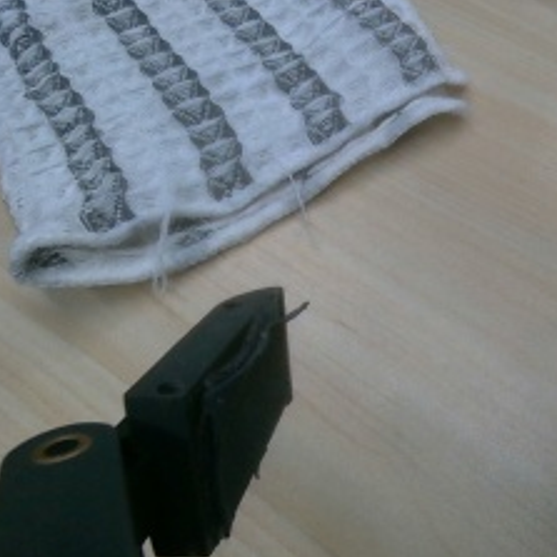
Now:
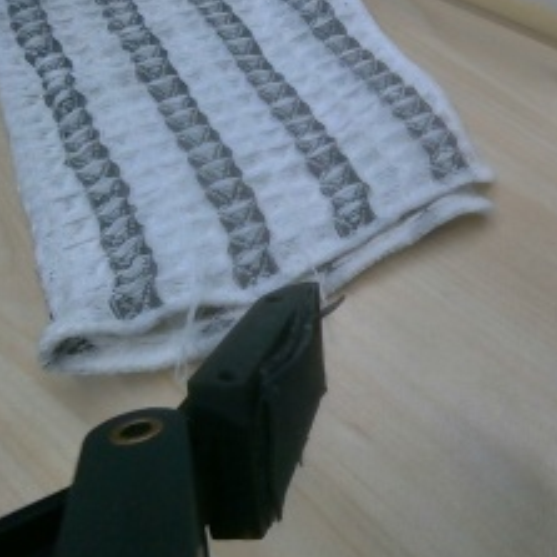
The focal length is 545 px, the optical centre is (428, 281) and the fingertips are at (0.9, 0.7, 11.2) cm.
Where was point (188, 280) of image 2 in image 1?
[160, 195]
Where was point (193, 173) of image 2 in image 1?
[159, 96]
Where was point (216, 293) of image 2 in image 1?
[190, 205]
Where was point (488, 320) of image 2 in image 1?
[469, 215]
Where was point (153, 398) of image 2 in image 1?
[132, 313]
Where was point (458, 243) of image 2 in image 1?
[434, 145]
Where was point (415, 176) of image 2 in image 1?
[386, 80]
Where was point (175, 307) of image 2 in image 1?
[149, 219]
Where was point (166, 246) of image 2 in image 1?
[135, 165]
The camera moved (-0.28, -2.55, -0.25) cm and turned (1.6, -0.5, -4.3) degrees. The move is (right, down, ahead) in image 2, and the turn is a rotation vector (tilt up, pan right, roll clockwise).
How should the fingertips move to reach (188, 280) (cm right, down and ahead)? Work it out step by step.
In image 1: (160, 195)
Lens distortion: small
Corrected for the turn = (160, 195) rotated by (-1.6, 0.5, 4.3) degrees = (174, 191)
Shift in y = 191 - 280 = -89 px
Pixels from centre = 191 - 281 = -90 px
Depth = (focal length * move down - pixels from centre * move ahead) / shift = (545 * (-2.55) - (-90) * (-0.25)) / (-89) = (-1389.75 - 22.5) / (-89) = -1412.25 / (-89) = 15.9 cm
Right of the camera = (x - centre x) * depth / focal length = (188 - 428) * 15.9 / 545 = -7.0 cm
Down from the camera = (y - centre y) * depth / focal length = (280 - 281) * 15.9 / 545 = 0.0 cm
Offset = (right, down, depth) - fingertips = (-7.0, 0.0, 15.9) - (0.9, 0.7, 11.2) = (-7.9, -0.7, 4.7) cm
Between the fingers? no
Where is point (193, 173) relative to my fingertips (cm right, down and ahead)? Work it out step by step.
In image 1: (159, 96)
Lens distortion: small
Corrected for the turn = (159, 96) rotated by (-1.6, 0.5, 4.3) degrees = (181, 94)
Shift in y = 94 - 173 = -79 px
Pixels from centre = 94 - 281 = -187 px
Depth = (focal length * move down - pixels from centre * move ahead) / shift = (545 * (-2.55) - (-187) * (-0.25)) / (-79) = (-1389.75 - 46.75) / (-79) = -1436.5 / (-79) = 18.2 cm
Right of the camera = (x - centre x) * depth / focal length = (193 - 428) * 18.2 / 545 = -7.8 cm
Down from the camera = (y - centre y) * depth / focal length = (173 - 281) * 18.2 / 545 = -3.6 cm
Offset = (right, down, depth) - fingertips = (-7.8, -3.6, 18.2) - (0.9, 0.7, 11.2) = (-8.7, -4.3, 7.0) cm
Between the fingers? no
